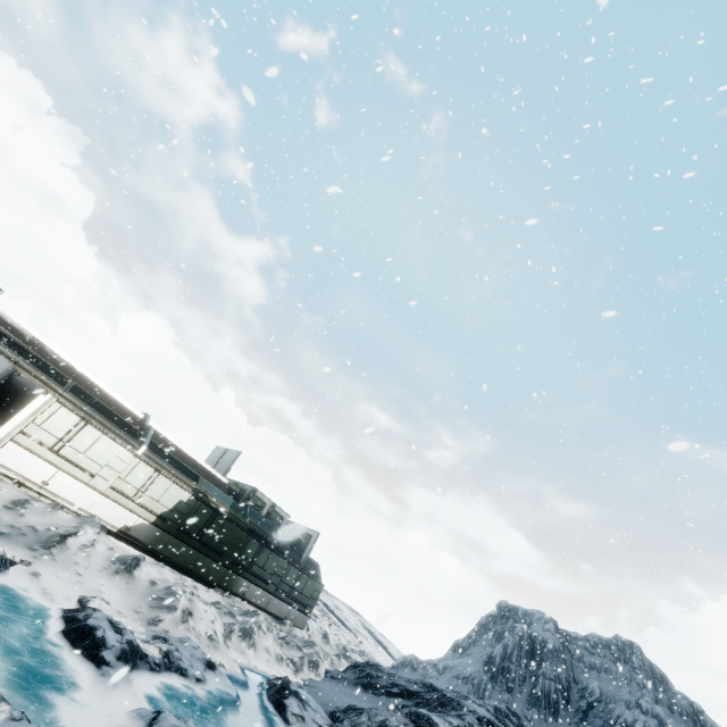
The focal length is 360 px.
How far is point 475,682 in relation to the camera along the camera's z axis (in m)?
27.5

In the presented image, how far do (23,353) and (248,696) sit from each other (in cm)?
1711

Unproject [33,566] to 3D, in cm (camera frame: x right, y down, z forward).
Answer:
(-809, 497, 891)

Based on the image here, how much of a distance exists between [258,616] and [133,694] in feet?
36.0

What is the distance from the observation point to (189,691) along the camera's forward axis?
8.04 m

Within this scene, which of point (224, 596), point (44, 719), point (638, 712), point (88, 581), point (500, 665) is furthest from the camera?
point (500, 665)

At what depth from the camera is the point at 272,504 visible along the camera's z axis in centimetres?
2241

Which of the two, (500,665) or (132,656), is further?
(500,665)

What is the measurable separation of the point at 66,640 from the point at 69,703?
1708 mm

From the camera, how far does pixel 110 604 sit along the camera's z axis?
31.7 feet

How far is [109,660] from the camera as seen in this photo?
662cm

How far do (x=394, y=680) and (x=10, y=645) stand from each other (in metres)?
17.3

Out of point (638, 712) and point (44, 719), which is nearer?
point (44, 719)

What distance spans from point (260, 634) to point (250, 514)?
5562 millimetres

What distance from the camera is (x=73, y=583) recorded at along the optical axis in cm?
934

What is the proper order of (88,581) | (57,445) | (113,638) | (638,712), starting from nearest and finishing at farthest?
1. (113,638)
2. (88,581)
3. (57,445)
4. (638,712)

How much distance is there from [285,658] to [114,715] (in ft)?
37.5

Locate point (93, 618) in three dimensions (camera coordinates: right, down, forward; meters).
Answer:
(-5.61, 5.30, 7.56)

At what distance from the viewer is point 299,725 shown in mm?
9562

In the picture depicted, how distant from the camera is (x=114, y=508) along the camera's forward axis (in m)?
14.6

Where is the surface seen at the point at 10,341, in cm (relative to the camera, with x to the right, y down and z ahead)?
(-1584, -99, 1633)

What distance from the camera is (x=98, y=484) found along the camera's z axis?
560 inches

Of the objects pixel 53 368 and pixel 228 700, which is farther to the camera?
pixel 53 368
